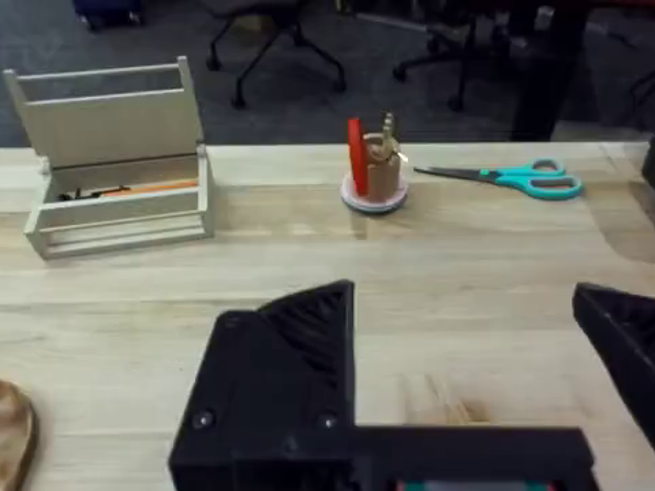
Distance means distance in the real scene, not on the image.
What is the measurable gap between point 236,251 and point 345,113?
1915mm

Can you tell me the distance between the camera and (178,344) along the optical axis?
0.475 meters

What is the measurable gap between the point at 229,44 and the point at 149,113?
2538mm

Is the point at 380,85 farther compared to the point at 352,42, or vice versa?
the point at 352,42

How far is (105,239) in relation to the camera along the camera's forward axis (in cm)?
56.4

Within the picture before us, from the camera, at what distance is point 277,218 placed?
0.590 meters

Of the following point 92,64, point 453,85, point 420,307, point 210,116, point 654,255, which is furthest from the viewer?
point 92,64

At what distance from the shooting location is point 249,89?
2531 millimetres

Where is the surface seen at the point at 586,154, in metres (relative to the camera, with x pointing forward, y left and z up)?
(0.661, -0.353, 0.124)

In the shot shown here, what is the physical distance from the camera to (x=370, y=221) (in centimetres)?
58.2

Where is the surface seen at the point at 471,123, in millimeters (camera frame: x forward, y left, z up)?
(2267, -666, 563)

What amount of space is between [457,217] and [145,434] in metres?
0.394

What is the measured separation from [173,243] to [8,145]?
6.795 feet

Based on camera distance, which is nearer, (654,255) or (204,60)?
(654,255)

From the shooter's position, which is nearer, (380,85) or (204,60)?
(380,85)

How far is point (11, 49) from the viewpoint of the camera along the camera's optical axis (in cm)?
286.7

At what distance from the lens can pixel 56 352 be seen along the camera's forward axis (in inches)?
18.64

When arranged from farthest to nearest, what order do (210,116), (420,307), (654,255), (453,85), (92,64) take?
(92,64) > (453,85) > (210,116) > (654,255) > (420,307)

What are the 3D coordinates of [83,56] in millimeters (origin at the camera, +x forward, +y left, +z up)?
(2798, 1323, 1029)

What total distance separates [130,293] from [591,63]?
9.473 feet

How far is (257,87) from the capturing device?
254.1 centimetres

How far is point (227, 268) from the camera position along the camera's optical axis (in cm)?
53.8

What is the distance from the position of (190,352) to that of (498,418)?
0.282m
